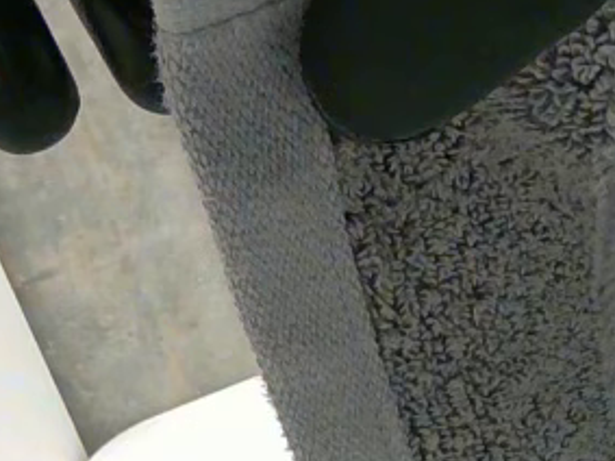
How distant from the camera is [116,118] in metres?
0.646

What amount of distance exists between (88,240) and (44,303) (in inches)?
2.42

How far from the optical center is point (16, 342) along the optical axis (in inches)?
24.92

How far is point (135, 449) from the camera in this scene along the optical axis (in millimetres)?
647

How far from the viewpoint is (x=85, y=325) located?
0.678 metres

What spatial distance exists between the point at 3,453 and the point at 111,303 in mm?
150

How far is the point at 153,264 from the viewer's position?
0.669 meters

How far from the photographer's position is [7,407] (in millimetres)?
586

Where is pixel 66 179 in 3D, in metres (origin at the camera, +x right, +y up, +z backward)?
(-0.187, 0.040, -0.655)

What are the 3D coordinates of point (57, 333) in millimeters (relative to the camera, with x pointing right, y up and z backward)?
(-197, -80, -678)

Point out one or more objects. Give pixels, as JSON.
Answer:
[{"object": "towel", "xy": [505, 314]}]

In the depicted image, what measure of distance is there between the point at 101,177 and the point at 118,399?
0.177 metres

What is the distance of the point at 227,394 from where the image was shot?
67.5 centimetres

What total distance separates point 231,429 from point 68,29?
0.318m

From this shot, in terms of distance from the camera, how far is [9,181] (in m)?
0.655
